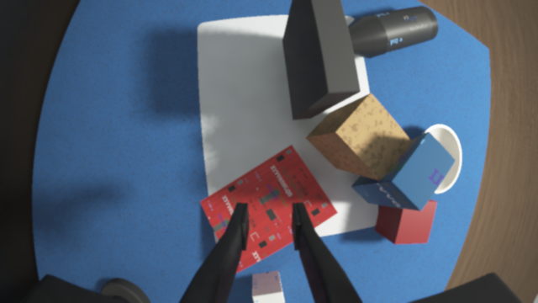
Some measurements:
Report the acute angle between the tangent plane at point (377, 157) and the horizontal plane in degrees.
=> 0
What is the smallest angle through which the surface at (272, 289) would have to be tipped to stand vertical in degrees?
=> 1
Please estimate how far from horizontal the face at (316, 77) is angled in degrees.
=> 90
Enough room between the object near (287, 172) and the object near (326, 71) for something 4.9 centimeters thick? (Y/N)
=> N
